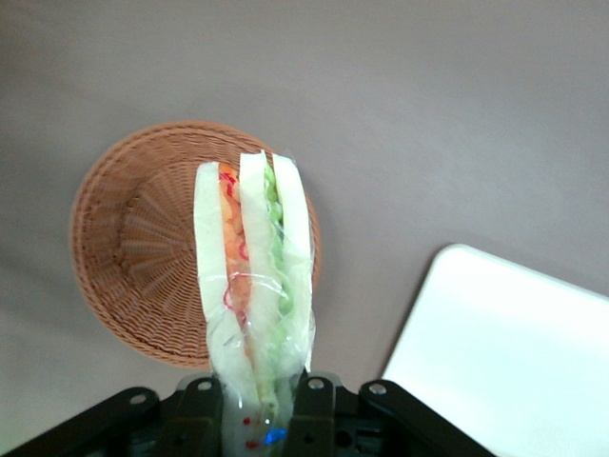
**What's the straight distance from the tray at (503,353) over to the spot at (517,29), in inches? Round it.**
about 16 inches

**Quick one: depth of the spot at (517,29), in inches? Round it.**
about 17 inches

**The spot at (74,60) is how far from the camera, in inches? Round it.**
about 17 inches

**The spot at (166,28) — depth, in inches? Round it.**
about 17 inches

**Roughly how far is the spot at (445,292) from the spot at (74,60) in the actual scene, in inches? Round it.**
about 22 inches

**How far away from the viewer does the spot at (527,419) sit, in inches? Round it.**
about 20 inches

